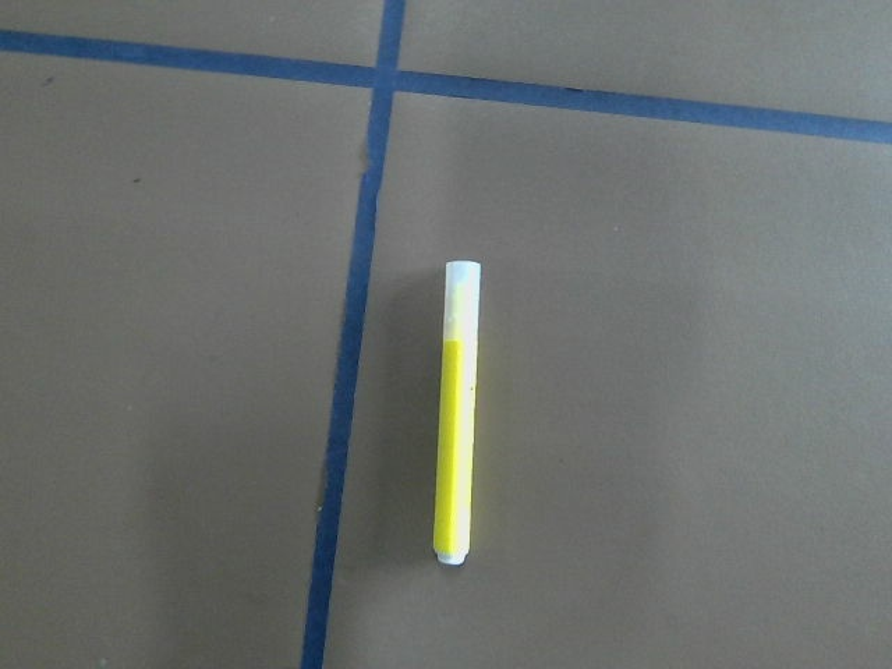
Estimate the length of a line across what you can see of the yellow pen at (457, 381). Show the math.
Actual span: about 13.3 cm
Edges: (450, 563), (462, 261)
Span in pixels = sqrt((462 - 450)^2 + (563 - 261)^2) = 302 px
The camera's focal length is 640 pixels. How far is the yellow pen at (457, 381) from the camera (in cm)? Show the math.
Distance from the camera = focal length * actual span / span in pixels = 640 * 13.3 / 302 = 28.2 cm
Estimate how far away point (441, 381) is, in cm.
29.6
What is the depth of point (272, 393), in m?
0.30
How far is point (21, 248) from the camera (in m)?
0.30
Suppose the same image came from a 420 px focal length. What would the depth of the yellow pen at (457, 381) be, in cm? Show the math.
Distance from the camera = focal length * actual span / span in pixels = 420 * 13.3 / 302 = 18.5 cm
